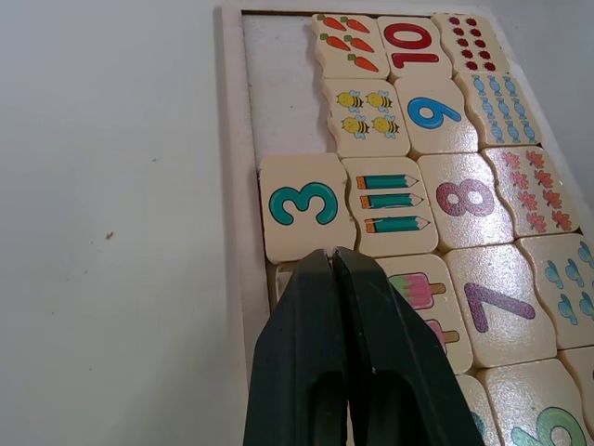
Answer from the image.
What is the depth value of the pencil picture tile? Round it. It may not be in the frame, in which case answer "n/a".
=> 12 cm
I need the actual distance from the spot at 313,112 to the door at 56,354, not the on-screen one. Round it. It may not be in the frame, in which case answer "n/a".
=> n/a
